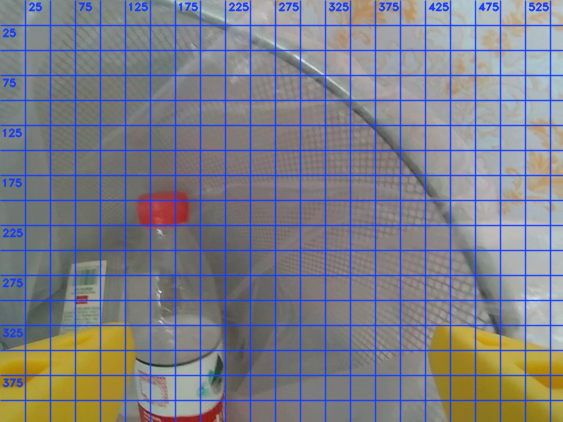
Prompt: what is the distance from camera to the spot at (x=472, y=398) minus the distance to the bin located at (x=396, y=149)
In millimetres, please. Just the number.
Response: -64

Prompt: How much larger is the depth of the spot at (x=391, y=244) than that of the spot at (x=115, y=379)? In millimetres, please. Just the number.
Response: 61

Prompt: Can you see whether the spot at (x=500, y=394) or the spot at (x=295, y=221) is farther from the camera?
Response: spot at (x=295, y=221)

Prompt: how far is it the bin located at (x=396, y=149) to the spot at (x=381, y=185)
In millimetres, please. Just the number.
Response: 16

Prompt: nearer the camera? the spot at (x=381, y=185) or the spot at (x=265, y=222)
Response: spot at (x=381, y=185)

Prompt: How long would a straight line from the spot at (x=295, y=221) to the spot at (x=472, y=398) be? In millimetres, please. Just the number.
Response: 126

